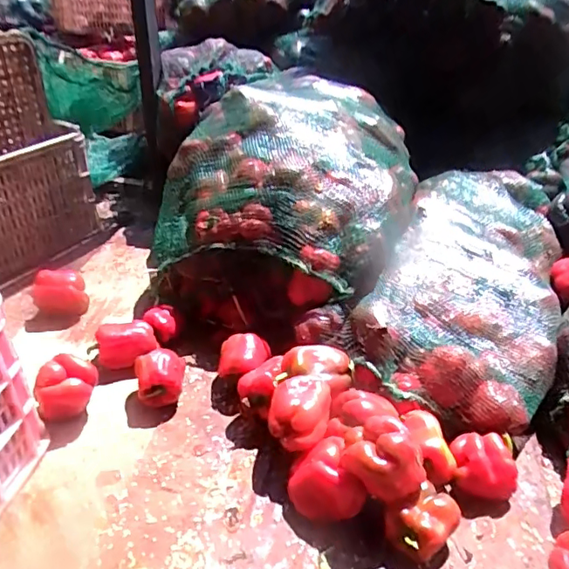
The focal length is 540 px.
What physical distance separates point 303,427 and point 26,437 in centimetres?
43.1

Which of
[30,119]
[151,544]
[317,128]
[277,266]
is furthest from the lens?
[30,119]

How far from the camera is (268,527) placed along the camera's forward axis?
78.7 centimetres

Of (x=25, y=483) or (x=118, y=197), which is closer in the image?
(x=25, y=483)

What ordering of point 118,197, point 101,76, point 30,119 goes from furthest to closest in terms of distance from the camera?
point 118,197 > point 101,76 > point 30,119

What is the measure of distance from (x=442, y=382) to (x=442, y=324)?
4.92 inches

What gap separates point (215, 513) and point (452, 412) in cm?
41.3

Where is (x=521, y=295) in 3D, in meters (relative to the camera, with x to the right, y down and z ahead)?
(0.454, 0.021, 1.029)

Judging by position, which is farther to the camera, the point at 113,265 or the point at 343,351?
the point at 113,265

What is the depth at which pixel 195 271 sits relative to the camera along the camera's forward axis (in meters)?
1.140

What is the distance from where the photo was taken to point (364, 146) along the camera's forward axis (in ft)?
3.914

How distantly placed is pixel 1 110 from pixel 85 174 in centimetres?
29.3

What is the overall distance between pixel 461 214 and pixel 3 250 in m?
1.137

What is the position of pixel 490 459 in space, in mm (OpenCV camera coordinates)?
(308, 263, 806)

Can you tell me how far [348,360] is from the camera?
94.4 centimetres

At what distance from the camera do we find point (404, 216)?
116.5 cm

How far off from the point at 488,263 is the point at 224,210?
54.1 centimetres

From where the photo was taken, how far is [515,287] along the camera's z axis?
1.039 metres

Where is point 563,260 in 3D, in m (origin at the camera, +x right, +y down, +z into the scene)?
(0.600, -0.052, 1.156)

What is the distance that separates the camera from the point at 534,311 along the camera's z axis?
1.008 m

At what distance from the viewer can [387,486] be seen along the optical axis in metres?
0.729

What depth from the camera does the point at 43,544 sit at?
2.527ft
